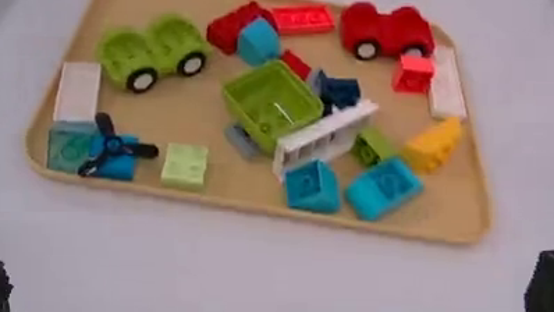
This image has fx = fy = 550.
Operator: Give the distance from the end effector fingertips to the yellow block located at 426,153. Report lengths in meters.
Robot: ~0.380 m
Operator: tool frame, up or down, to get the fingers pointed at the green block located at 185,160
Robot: down
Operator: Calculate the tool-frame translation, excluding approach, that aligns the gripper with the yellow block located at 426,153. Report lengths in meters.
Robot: right 0.128 m, down 0.176 m
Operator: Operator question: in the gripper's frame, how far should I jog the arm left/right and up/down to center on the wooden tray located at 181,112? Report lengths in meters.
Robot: left 0.078 m, down 0.156 m
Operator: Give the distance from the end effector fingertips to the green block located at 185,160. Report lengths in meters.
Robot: ~0.330 m
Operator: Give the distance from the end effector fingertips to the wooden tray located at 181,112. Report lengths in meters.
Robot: ~0.387 m
